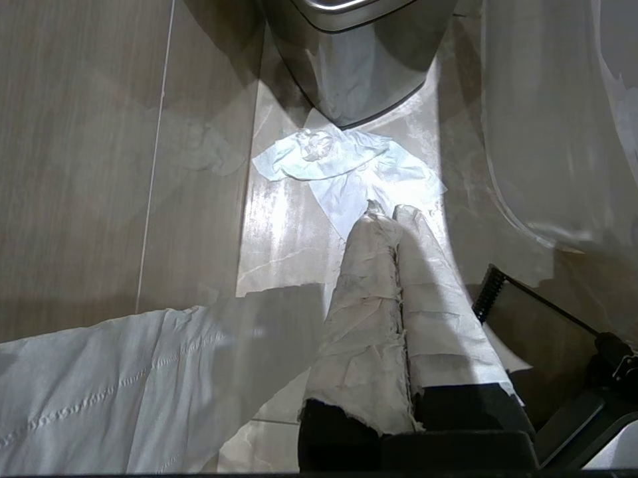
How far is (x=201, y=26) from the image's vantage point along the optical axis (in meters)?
0.434

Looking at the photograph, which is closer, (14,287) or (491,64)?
(14,287)

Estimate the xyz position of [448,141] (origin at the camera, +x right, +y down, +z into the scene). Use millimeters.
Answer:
(196, -146, 639)

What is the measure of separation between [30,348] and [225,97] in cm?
47.4

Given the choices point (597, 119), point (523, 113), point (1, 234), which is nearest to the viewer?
point (1, 234)

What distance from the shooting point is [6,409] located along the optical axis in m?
0.095

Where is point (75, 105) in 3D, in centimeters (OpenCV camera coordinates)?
(-14.6, -8.0, 27.0)

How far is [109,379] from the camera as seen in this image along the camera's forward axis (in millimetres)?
134

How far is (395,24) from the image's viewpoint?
0.382 meters

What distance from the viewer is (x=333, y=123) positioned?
2.053ft

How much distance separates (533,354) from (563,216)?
205 mm

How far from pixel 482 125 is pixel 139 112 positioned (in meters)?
0.492

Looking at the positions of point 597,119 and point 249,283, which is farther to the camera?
point 249,283

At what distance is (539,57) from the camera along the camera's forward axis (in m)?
0.485

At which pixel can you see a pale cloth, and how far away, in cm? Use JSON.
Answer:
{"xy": [89, 399], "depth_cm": 12.5}

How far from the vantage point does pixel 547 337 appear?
0.601 meters

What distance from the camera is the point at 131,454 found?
153 millimetres

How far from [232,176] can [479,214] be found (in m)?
0.359
